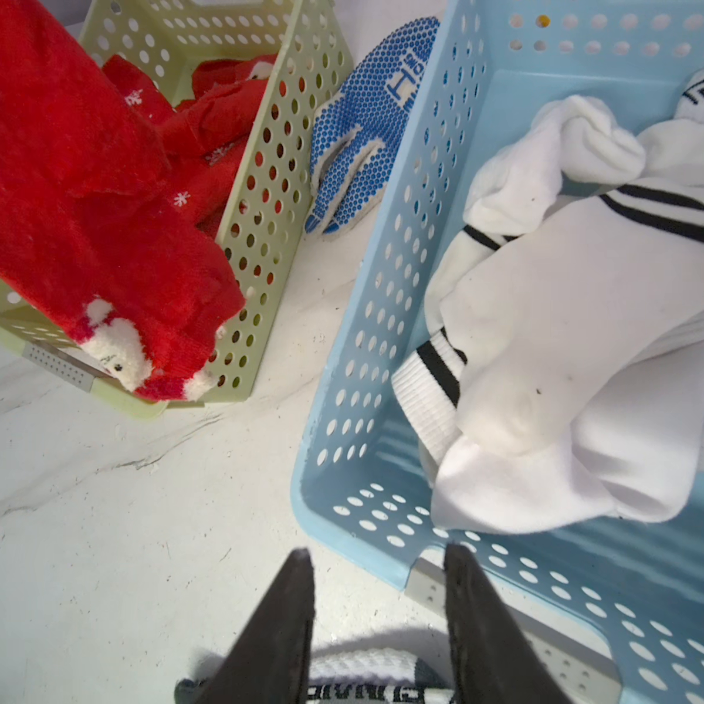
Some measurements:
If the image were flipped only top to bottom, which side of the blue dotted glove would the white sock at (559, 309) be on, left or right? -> right
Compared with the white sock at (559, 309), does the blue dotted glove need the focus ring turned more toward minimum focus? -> no
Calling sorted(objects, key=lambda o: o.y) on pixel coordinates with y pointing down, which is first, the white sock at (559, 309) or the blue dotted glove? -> the blue dotted glove
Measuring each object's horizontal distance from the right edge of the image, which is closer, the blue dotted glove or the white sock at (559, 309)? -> the white sock
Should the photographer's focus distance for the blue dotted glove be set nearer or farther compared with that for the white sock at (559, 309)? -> farther
